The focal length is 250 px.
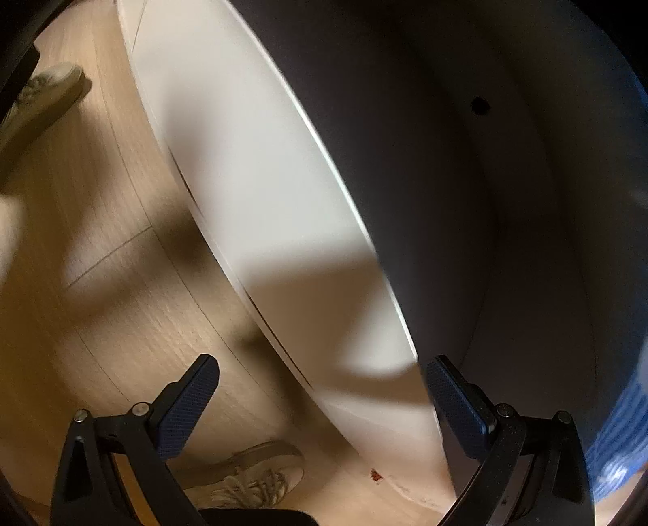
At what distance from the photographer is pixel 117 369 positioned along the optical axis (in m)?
0.23

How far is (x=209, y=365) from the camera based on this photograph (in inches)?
3.71

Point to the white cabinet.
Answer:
[263, 182]

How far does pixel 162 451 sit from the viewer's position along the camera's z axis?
1.92 inches

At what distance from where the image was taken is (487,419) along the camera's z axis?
63mm

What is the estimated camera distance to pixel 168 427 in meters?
0.06

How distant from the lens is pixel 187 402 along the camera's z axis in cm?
7.3

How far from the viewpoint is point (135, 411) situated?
57 mm

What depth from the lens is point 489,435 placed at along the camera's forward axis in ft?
0.19
